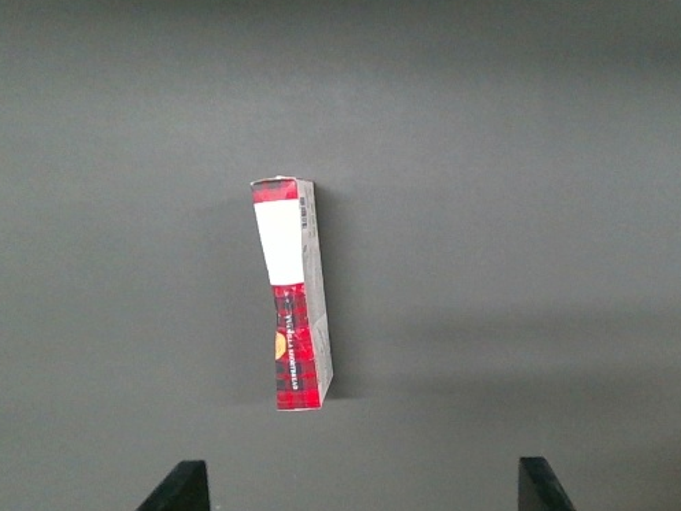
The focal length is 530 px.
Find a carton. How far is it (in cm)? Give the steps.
Location: (295, 296)
Endpoints: (281, 176), (307, 409)
Apparent size = sqrt((307 - 281)^2 + (409 - 176)^2) = 234 px
True size: about 21.5 cm
Distance = focal length * true size / apparent size = 530 * 21.5 / 234 = 48.7 cm
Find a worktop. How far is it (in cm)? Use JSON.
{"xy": [574, 163], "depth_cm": 50.7}
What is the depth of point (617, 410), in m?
0.557
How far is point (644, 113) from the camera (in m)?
0.499
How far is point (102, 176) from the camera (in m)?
0.508
